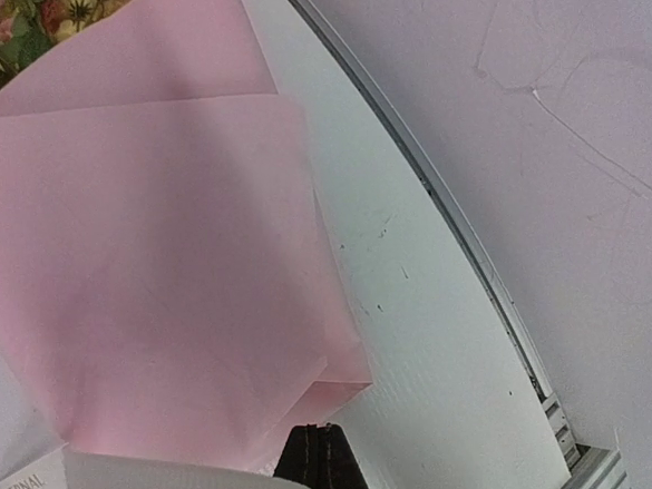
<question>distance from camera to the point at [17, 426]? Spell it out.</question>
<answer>Seven inches</answer>
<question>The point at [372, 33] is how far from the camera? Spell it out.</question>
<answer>Twelve inches</answer>
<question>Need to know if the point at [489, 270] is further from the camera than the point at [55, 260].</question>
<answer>Yes</answer>
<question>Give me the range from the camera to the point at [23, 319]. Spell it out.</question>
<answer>Seven inches</answer>
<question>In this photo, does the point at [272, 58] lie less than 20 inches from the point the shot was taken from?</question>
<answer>Yes</answer>
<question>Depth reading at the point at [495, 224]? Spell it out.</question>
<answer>Eleven inches</answer>
